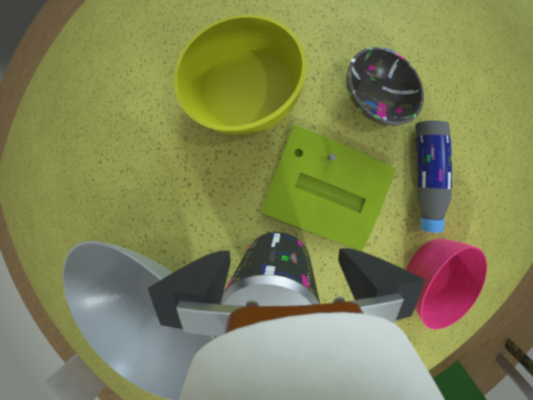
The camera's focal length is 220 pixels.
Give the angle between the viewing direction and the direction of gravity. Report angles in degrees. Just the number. 9
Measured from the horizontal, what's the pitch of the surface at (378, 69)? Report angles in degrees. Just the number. 46
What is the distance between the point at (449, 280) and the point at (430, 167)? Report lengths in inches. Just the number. 7.0
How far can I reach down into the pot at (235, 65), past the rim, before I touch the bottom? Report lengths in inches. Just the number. 2.1
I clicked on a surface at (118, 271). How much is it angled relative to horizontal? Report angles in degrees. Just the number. 51
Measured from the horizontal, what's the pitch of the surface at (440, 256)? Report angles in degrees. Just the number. 85
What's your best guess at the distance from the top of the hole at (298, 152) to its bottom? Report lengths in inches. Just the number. 0.2
